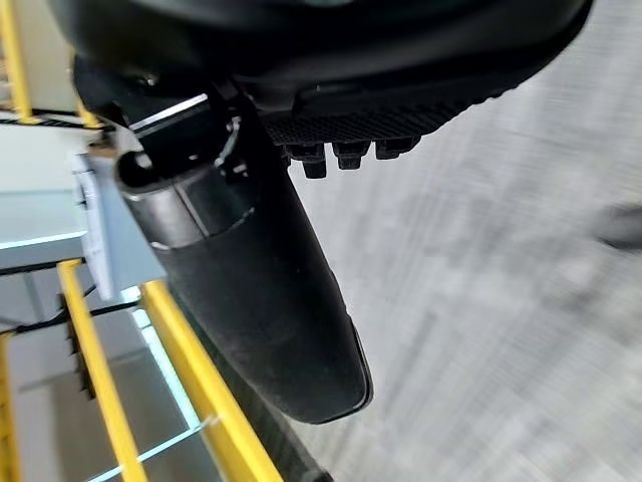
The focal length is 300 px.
(1) please estimate depth for point (x=542, y=329)
Measure in m.
Solution: 0.581
(2) please estimate depth for point (x=196, y=261)
Measure in m.
Solution: 0.062
(3) please estimate depth for point (x=540, y=432)
Measure in m.
Solution: 0.611
(4) please estimate depth for point (x=627, y=343)
Measure in m.
Solution: 0.485
